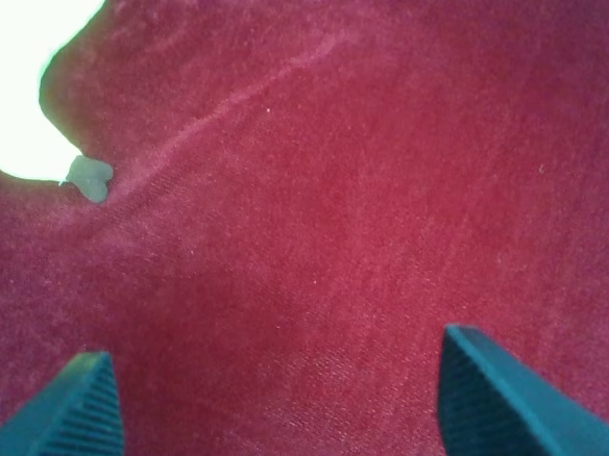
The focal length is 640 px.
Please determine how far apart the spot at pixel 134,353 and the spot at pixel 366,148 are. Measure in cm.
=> 18.4 cm
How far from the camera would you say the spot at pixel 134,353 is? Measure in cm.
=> 35.3 cm
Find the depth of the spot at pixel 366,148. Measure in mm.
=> 401 mm
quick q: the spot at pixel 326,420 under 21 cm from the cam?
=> no
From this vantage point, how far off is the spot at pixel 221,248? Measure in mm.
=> 377 mm
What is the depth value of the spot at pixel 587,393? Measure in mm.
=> 328 mm
